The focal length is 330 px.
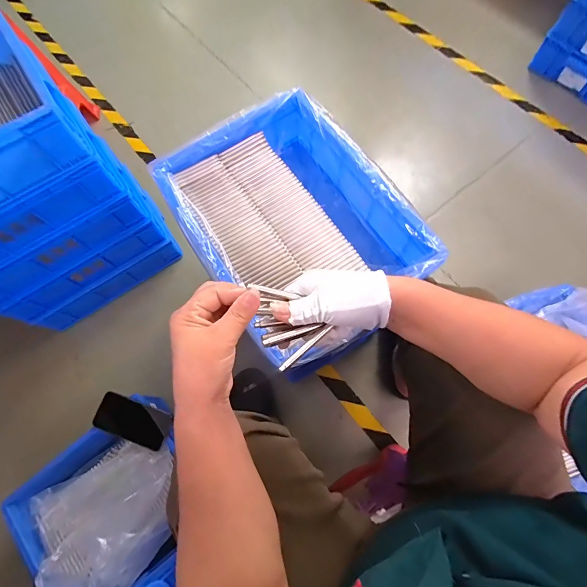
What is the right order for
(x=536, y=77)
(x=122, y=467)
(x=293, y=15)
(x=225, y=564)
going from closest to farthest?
(x=225, y=564) < (x=122, y=467) < (x=536, y=77) < (x=293, y=15)

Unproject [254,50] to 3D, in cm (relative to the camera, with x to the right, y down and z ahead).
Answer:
(-17.3, -106.9, 146.5)

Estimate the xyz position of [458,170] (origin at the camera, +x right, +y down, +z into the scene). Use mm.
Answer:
(532, -395, 1072)

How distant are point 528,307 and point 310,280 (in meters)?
0.697

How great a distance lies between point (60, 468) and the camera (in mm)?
739

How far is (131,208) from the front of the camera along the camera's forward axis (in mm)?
714

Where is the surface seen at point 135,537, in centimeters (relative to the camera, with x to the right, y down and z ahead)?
(-26.9, 41.5, 56.8)

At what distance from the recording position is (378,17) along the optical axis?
3.921 ft

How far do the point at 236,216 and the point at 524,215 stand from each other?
92.2 centimetres

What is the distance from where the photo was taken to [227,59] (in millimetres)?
1507

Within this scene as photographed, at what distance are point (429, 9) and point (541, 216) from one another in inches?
34.13

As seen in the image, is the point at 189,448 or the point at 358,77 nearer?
the point at 189,448

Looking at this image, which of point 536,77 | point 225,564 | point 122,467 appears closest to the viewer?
point 225,564

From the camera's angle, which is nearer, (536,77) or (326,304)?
(326,304)

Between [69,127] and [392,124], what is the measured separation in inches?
37.46

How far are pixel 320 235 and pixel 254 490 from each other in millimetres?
385

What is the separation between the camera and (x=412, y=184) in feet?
3.323

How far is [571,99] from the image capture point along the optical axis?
102.5cm

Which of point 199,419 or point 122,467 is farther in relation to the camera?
point 122,467

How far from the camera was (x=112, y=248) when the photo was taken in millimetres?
789

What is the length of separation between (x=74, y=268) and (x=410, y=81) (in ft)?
3.730

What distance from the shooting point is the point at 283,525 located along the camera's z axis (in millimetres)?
352

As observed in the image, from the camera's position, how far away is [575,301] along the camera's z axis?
73.3 cm
